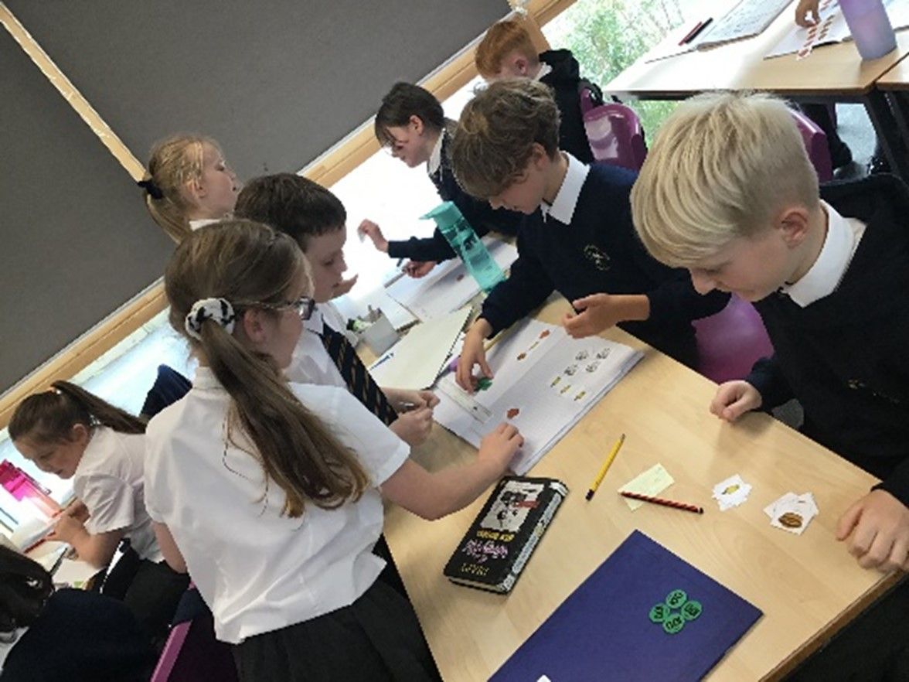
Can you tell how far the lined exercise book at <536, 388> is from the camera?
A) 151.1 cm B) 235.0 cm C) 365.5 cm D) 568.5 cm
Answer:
B
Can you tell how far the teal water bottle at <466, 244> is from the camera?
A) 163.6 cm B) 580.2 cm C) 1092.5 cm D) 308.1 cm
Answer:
D
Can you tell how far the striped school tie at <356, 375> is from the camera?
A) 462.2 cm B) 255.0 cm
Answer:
B
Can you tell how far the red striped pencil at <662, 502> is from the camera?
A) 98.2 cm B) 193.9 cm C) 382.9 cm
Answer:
B
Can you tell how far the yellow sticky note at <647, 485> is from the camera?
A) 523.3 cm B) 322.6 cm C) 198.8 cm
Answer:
C
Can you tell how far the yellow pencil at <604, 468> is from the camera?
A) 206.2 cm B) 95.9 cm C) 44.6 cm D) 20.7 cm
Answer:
A
